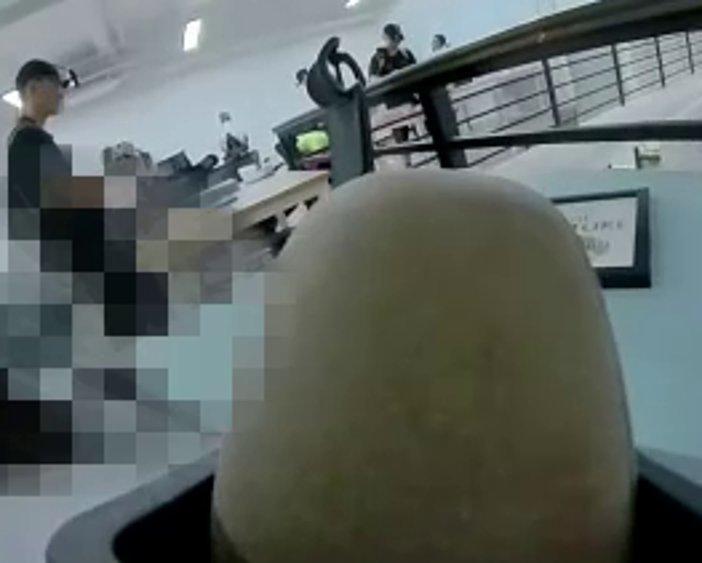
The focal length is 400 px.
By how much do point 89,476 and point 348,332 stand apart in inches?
15.10

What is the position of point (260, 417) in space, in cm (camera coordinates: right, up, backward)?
(-1.7, -2.5, -7.3)

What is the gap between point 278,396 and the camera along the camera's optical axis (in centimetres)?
7.2

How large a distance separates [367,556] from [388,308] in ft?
0.144

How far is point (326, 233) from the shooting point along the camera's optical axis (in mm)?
84

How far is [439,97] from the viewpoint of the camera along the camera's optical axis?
1.030 m

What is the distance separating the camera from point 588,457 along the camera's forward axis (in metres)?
0.064

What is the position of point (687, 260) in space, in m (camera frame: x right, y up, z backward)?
(0.291, 0.014, -0.275)

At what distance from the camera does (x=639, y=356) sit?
22.3cm

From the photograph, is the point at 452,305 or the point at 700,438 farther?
the point at 700,438

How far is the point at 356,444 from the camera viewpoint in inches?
2.65

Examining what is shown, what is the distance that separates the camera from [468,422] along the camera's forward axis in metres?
0.066

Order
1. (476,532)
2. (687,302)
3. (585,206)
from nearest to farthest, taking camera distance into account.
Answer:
(476,532) < (687,302) < (585,206)

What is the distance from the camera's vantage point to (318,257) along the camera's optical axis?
0.265 feet

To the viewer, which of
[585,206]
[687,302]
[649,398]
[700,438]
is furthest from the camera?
[585,206]

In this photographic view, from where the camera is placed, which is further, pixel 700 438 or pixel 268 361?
pixel 700 438

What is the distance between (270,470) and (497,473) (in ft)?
0.130

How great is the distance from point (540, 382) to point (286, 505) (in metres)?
0.050

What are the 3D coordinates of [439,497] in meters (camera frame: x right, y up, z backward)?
(0.014, -0.037, -0.064)

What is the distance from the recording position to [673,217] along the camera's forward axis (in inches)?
13.26

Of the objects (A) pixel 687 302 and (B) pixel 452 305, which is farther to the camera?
(A) pixel 687 302

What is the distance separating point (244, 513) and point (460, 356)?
1.93 inches
